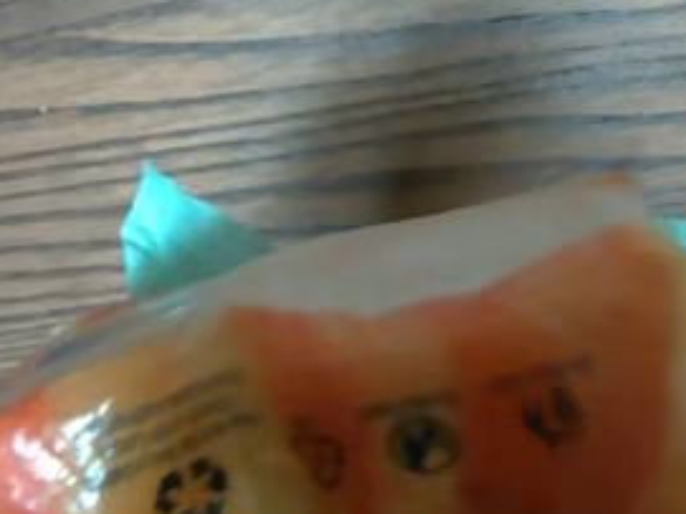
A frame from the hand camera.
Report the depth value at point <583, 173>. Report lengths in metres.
0.174 metres.
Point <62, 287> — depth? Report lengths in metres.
0.198 metres.
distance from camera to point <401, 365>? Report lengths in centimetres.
6.5 centimetres.
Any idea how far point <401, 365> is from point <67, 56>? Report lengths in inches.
5.6 inches.
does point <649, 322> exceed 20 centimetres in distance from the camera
No.
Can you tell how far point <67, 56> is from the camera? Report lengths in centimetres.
18.4 centimetres.
